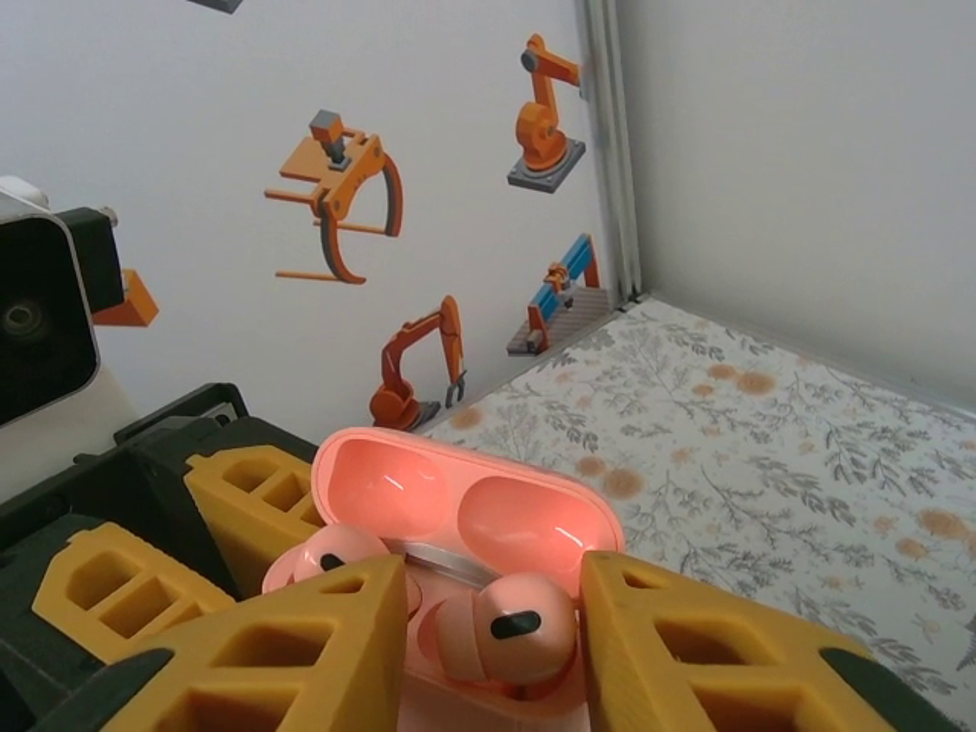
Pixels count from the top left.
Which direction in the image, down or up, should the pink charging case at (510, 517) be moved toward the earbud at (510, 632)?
Down

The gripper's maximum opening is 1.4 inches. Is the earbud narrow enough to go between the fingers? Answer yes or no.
Yes

